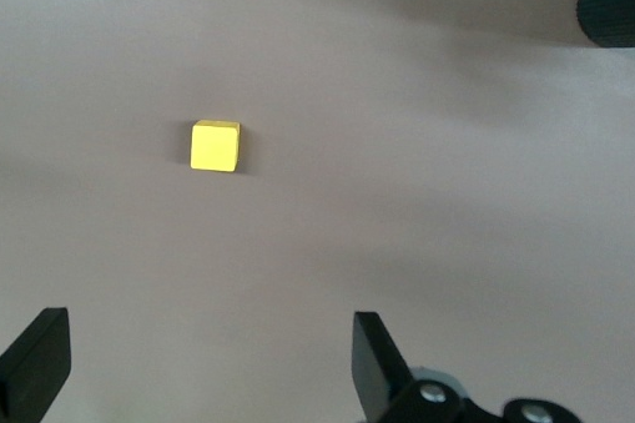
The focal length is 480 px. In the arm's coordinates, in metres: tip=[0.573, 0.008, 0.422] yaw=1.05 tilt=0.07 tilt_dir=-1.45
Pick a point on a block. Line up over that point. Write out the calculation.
Block: at (215, 139)
Going straight down, the gripper lands at: (255, 141)
Offset right in the image ≈ -0.043 m
Offset up in the image ≈ 0.010 m
Image right, in the arm's axes = (cos(yaw), sin(yaw)) = (cos(1.05), sin(1.05)) = (0.498, 0.867)
Image up, in the arm's axes = (-sin(yaw), cos(yaw)) = (-0.867, 0.498)
Move = offset right × image right + offset up × image up = -0.043 × (0.498, 0.867) + 0.010 × (-0.867, 0.498) = (-0.030, -0.032) m
Target = tip + move = (0.573, 0.008) + (-0.030, -0.032) = (0.543, -0.024) m
Distance to move = √((-0.030)² + (-0.032)²) = 0.044 m
Lined up to begin with (within 0.02 m)? 0.044 ≥ 0.02, so no
